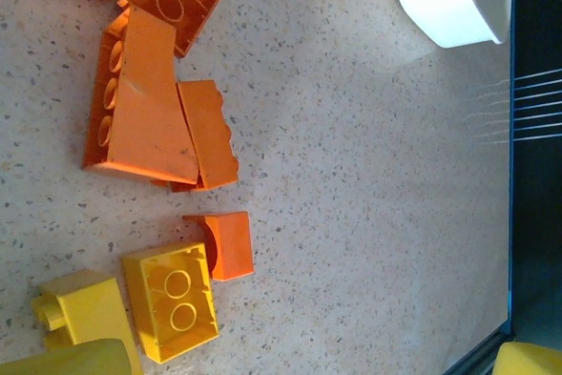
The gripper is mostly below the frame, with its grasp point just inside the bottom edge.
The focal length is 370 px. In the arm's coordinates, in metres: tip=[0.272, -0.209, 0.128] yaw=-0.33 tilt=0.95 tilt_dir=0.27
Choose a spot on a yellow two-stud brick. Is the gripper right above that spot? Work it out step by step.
Yellow two-stud brick: at (170, 301)
Spot straight below the gripper: (138, 304)
Gap right in the picture ≈ 0.015 m
Gap up in the picture ≈ 0.001 m
Picture right, in the arm's axes = (cos(yaw), sin(yaw)) = (cos(-0.33), sin(-0.33)) = (0.946, -0.324)
Picture up, in the arm's axes = (-sin(yaw), cos(yaw)) = (0.324, 0.946)
Move = gap right × picture right + gap up × picture up = 0.015 × (0.946, -0.324) + 0.001 × (0.324, 0.946) = (0.015, -0.004) m
Goal = tip + move = (0.272, -0.209) + (0.015, -0.004) = (0.287, -0.213) m
Distance to move = √(0.015² + (-0.004)²) = 0.016 m
Lined up (within 0.02 m)? 0.016 < 0.02, so yes
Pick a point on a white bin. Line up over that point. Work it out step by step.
White bin: at (448, 16)
Spot straight below the gripper: (138, 304)
Gap right in the picture ≈ 0.266 m
Gap up in the picture ≈ 0.226 m
Picture right, in the arm's axes = (cos(yaw), sin(yaw)) = (cos(-0.33), sin(-0.33)) = (0.946, -0.324)
Picture up, in the arm's axes = (-sin(yaw), cos(yaw)) = (0.324, 0.946)
Move = gap right × picture right + gap up × picture up = 0.266 × (0.946, -0.324) + 0.226 × (0.324, 0.946) = (0.325, 0.128) m
Goal = tip + move = (0.272, -0.209) + (0.325, 0.128) = (0.597, -0.081) m
Distance to move = √(0.325² + 0.128²) = 0.349 m
Lined up before the move (within 0.02 m)? 0.349 ≥ 0.02, so no
